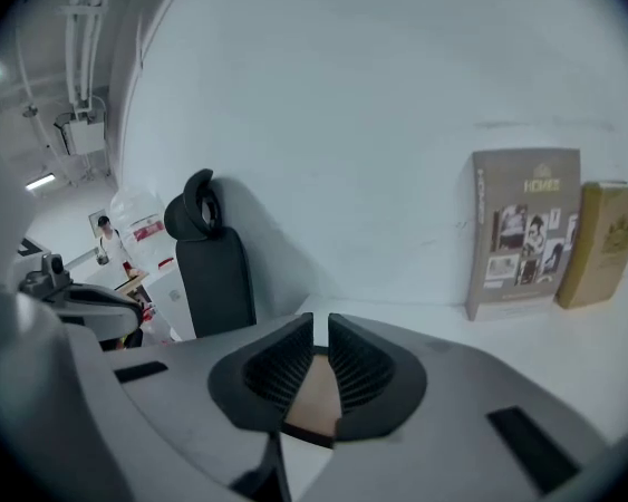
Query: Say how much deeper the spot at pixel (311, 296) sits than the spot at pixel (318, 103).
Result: 0.234 meters.
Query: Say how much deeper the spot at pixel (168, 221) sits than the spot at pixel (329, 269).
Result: 0.091 meters.
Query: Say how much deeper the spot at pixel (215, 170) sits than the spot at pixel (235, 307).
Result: 0.058 meters.
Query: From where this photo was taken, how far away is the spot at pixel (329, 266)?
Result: 0.382 meters.
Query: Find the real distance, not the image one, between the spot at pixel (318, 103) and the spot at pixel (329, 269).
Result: 0.334 meters.
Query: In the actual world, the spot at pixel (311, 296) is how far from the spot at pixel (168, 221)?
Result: 0.540 meters.
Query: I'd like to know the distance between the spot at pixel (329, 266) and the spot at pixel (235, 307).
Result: 0.233 meters.
